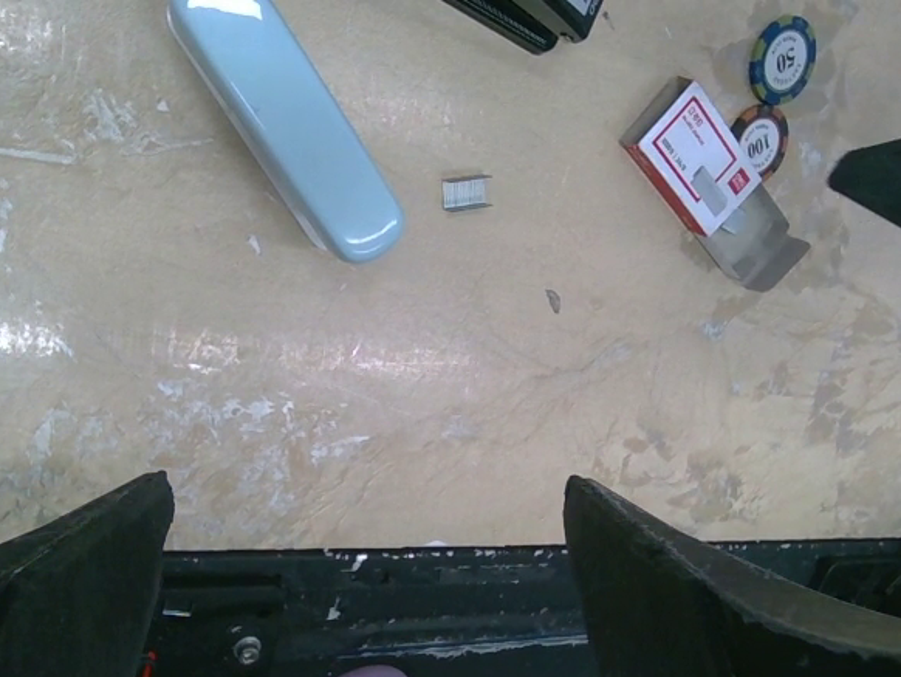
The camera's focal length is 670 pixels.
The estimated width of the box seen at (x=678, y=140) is 4 cm.
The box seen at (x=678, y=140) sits 30 cm from the camera.
